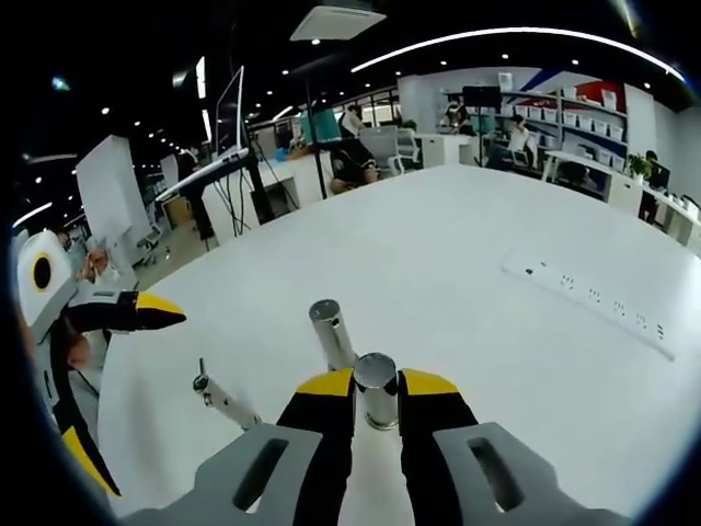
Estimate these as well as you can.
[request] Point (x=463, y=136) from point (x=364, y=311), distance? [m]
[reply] 3.7
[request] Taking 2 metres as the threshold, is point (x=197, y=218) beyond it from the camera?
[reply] Yes.
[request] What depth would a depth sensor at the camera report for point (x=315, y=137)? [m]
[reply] 1.5
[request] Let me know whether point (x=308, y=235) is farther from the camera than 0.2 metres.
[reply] Yes.
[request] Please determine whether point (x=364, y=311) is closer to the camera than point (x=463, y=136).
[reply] Yes.
